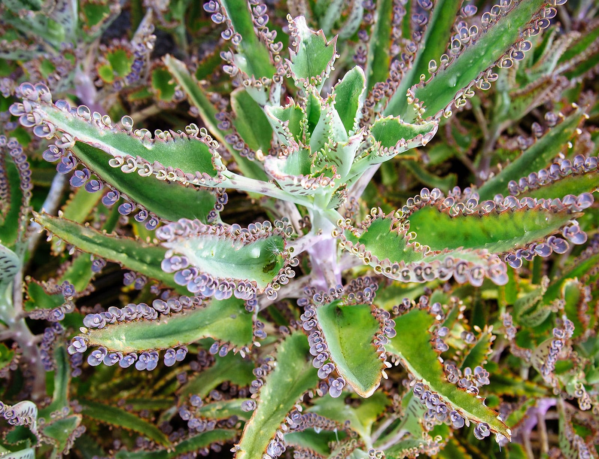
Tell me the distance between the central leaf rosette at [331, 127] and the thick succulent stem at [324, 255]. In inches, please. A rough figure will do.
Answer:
My estimate is 3 in.
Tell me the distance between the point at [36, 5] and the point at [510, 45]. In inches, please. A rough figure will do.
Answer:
My estimate is 11 in.
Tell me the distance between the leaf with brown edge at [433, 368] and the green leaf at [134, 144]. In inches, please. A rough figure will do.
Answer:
My estimate is 6 in.
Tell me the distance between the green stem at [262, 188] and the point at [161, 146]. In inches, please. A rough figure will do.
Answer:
My estimate is 2 in.
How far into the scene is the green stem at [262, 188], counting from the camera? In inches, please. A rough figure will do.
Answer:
That's 12 in.
